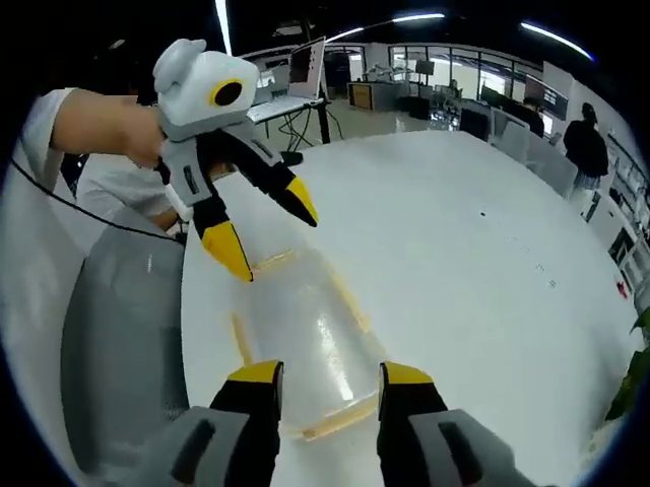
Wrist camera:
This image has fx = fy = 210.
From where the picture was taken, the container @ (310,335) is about 244 mm away.
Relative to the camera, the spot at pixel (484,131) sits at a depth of 2513 mm.
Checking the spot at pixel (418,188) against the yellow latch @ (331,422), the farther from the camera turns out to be the spot at pixel (418,188).
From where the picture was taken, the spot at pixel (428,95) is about 3466 mm away.
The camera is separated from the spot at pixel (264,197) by 451 mm.
